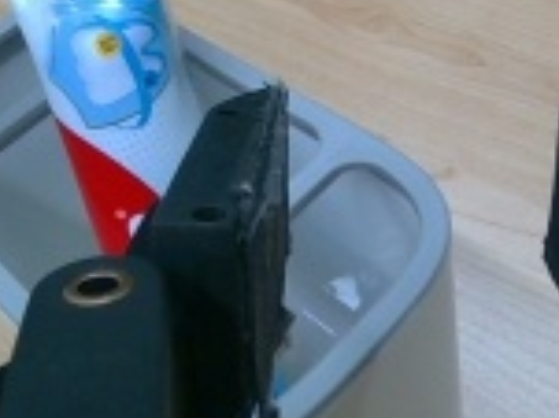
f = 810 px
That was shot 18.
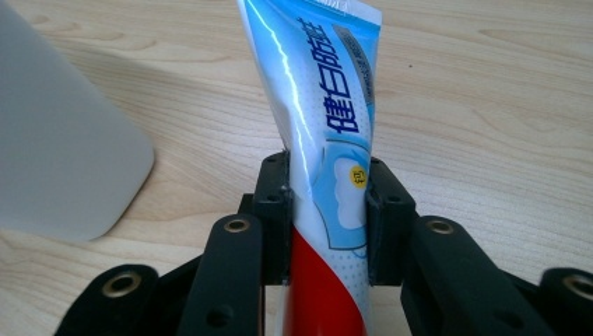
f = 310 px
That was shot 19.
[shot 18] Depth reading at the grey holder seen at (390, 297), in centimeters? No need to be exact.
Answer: 15 cm.
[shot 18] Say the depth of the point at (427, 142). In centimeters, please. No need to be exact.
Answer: 32 cm.
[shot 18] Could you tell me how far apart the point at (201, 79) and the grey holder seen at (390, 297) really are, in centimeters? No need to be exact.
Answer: 9 cm.
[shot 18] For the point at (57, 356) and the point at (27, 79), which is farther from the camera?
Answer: The point at (27, 79).
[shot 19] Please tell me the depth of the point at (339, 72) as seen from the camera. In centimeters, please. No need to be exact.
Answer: 9 cm.
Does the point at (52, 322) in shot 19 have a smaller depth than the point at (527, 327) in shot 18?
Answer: Yes.
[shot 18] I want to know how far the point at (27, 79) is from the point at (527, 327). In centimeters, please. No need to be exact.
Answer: 17 cm.
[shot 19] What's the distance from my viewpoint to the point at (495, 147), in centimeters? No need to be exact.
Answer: 16 cm.
